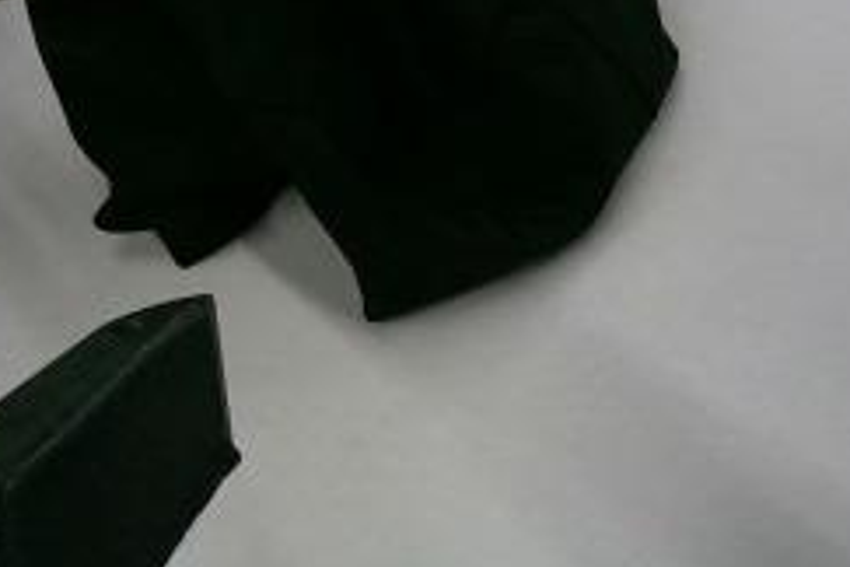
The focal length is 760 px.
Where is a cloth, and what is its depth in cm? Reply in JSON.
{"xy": [351, 22], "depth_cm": 16.9}
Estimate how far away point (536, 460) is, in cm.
16.5
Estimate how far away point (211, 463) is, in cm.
8.6
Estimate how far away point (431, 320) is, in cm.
19.5
